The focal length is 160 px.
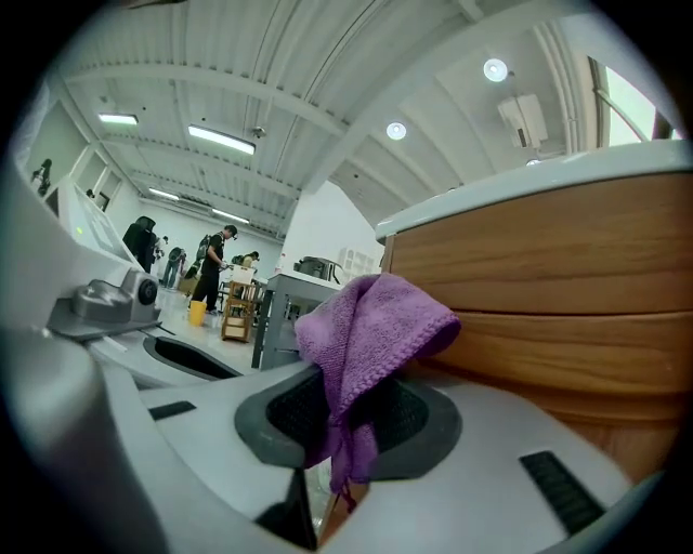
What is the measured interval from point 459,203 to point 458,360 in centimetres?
11.3

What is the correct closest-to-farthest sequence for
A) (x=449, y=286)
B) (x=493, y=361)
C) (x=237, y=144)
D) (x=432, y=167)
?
(x=493, y=361) → (x=449, y=286) → (x=237, y=144) → (x=432, y=167)

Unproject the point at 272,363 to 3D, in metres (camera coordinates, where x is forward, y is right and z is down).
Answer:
(0.719, -0.386, 0.415)

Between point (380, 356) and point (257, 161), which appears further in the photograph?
point (257, 161)

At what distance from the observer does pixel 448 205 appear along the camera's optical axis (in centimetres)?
11.4

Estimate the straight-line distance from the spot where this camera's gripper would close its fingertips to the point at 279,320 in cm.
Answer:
72.8

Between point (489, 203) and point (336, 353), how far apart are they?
0.140 meters

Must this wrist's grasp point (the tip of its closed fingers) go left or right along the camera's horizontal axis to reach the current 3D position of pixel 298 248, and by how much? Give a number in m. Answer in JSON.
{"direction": "left", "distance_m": 0.981}

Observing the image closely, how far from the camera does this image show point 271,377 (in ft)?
0.228

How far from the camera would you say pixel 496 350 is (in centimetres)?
6.8

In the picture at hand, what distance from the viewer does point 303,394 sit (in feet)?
0.228

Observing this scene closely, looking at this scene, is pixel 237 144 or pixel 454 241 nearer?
pixel 454 241

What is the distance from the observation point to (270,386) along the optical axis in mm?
61

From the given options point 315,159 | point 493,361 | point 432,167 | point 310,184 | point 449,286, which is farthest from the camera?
point 432,167

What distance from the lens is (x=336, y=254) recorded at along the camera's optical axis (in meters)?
3.796

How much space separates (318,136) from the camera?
1.960 metres

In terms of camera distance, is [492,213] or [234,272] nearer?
[492,213]

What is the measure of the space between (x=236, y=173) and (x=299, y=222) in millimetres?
1785

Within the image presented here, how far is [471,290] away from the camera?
0.090 metres

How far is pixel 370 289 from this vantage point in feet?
0.363

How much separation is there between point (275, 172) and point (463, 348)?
3.817 metres

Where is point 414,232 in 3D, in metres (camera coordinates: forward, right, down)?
(0.141, 0.059, -0.044)

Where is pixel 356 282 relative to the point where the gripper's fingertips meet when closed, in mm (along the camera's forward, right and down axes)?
(9, 12, -51)

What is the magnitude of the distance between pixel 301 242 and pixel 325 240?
2.077 feet

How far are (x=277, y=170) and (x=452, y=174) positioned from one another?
490.6 centimetres

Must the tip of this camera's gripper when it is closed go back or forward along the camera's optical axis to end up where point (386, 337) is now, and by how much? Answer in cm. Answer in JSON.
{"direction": "back", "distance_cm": 2.5}

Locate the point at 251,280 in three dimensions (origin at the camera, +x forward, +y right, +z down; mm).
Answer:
(1850, -1215, 12)
